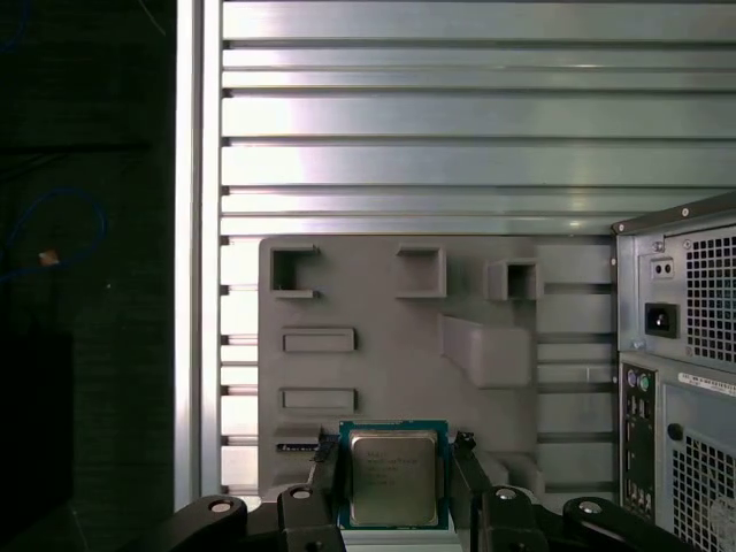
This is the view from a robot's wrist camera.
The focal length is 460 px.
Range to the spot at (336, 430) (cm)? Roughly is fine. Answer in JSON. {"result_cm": 35}
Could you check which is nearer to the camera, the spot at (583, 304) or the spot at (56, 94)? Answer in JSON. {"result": "spot at (583, 304)"}
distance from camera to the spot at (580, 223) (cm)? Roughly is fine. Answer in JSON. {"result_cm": 37}
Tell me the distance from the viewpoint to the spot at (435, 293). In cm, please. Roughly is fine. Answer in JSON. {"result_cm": 32}
